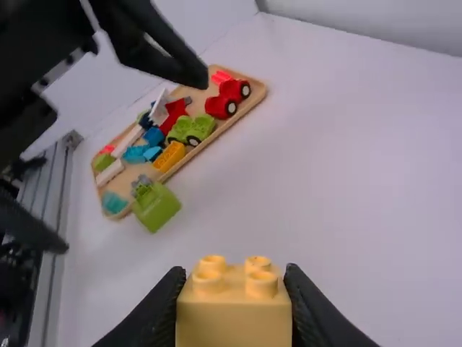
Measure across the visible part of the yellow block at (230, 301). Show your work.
True size ≈ 3.0 cm
Edges: (177, 301), (289, 301)
Size in pixels = 289 - 177 = 112 px
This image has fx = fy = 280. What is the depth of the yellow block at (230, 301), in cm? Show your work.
Distance from the camera = focal length · true size / size in pixels = 280 · 3.0 / 112 = 7.5 cm
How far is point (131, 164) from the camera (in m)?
0.58
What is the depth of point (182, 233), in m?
0.40
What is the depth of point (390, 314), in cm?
23.5
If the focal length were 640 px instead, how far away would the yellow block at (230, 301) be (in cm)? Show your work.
Distance from the camera = focal length · true size / size in pixels = 640 · 3.0 / 112 = 17.1 cm
